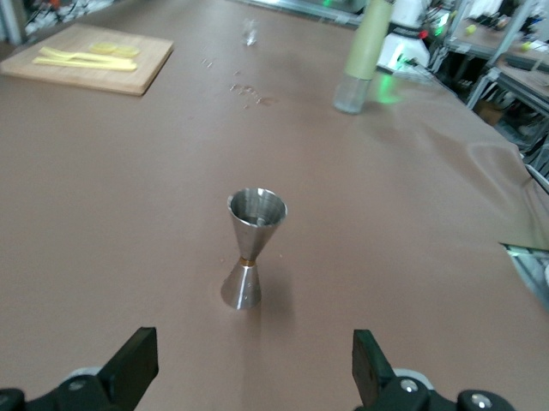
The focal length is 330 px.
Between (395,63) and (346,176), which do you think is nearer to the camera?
(346,176)

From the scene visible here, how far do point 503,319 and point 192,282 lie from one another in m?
0.356

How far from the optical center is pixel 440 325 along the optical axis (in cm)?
35.7

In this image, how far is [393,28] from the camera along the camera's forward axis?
3.666 feet

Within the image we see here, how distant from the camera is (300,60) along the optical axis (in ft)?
3.490

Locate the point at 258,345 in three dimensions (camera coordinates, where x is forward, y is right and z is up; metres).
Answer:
(0.299, -0.017, -0.123)

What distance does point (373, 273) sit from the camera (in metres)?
0.399

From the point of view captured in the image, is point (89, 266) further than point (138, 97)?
No

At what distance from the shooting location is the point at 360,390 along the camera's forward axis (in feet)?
0.437

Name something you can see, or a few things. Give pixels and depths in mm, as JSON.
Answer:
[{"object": "jigger", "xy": [250, 247], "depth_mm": 288}]

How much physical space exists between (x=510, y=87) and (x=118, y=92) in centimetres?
183.4

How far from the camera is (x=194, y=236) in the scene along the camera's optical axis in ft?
1.267

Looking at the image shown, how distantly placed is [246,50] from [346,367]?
3.211 ft

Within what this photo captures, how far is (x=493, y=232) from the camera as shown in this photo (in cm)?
52.1

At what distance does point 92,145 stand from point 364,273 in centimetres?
42.0

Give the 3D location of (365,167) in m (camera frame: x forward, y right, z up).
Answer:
(0.599, 0.159, 0.075)

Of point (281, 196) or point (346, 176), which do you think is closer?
point (281, 196)

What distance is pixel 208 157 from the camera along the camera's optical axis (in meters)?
0.523
